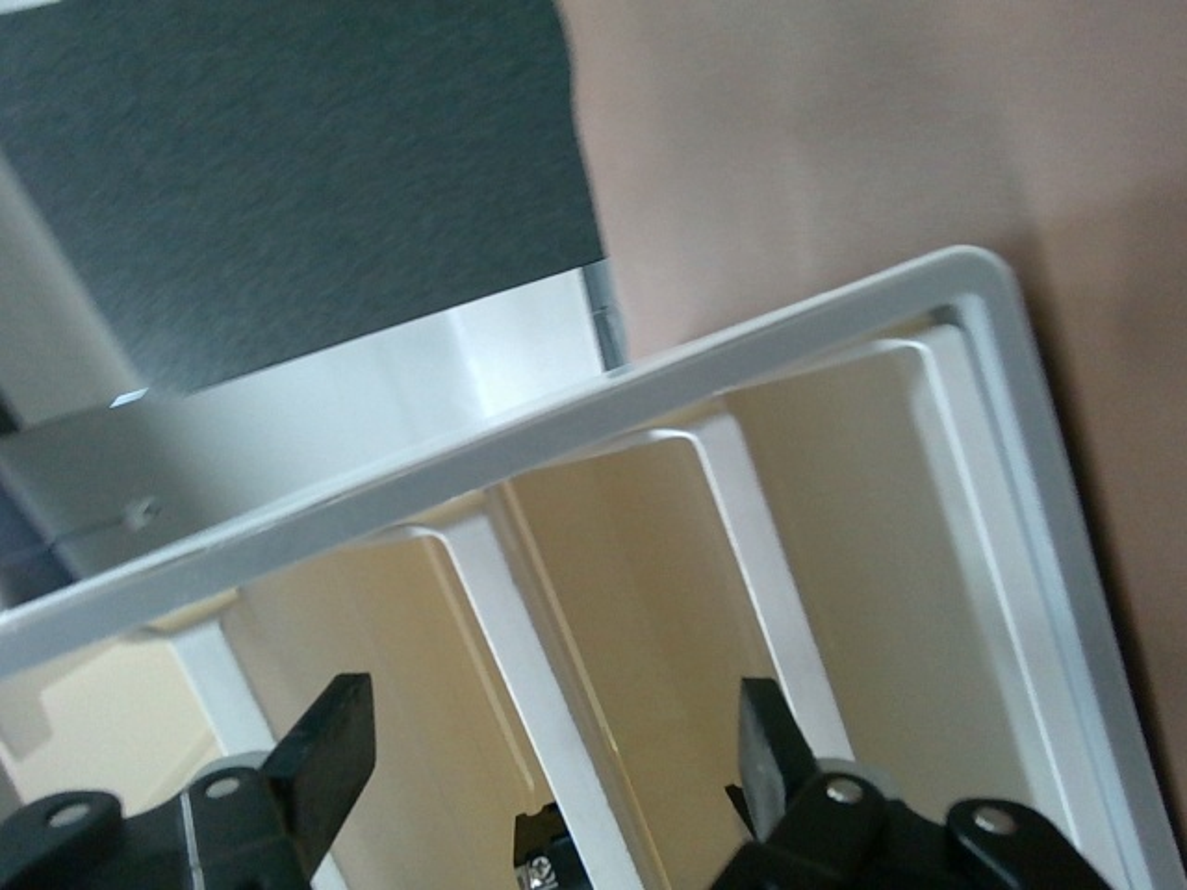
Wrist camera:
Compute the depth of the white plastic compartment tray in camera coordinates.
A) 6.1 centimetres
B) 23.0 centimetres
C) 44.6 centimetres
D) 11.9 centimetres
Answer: B)
